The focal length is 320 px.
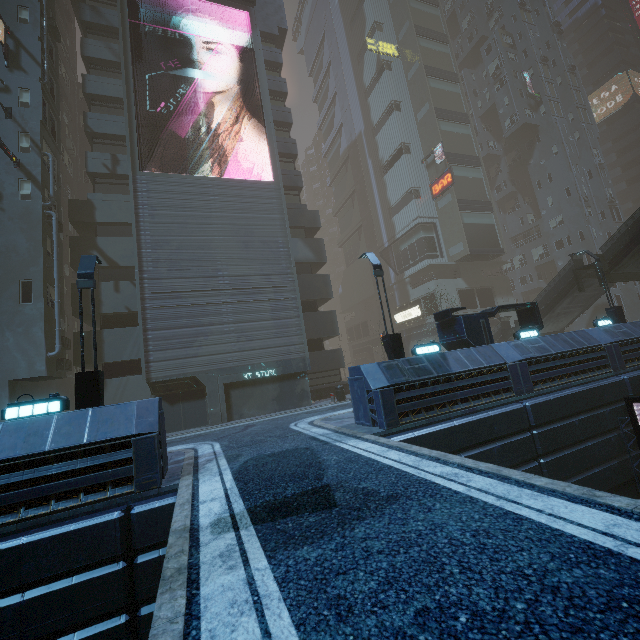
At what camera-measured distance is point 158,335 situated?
17.6m

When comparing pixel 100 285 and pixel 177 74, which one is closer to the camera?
pixel 100 285

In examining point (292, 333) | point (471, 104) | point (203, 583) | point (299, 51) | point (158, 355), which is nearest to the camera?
point (203, 583)

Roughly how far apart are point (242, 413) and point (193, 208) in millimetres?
12772

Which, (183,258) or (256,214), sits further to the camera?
(256,214)

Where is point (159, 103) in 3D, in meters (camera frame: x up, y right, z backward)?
(24.21, -17.95, -35.78)

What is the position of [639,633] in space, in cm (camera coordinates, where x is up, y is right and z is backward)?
(-203, 207, -207)

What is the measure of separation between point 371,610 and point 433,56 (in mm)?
54030

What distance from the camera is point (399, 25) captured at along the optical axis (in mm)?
41969

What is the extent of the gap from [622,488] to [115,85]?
3622 cm

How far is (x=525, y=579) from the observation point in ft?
8.83

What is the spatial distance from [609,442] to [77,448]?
17.1m

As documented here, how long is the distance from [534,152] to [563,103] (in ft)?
31.1

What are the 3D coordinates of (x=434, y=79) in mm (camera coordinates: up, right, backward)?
(29851, 14212, -39719)

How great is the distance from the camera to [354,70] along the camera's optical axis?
1869 inches

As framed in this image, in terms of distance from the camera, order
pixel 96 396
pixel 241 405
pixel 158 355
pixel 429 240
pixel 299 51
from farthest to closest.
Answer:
pixel 299 51, pixel 429 240, pixel 241 405, pixel 158 355, pixel 96 396

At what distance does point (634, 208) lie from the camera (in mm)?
56031

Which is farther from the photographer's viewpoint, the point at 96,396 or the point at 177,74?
the point at 177,74

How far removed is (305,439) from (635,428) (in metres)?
12.7

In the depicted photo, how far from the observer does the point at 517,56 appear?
1770 inches

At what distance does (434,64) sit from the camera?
40312 millimetres

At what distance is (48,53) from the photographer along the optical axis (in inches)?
835

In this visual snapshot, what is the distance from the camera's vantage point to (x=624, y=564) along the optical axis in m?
2.68
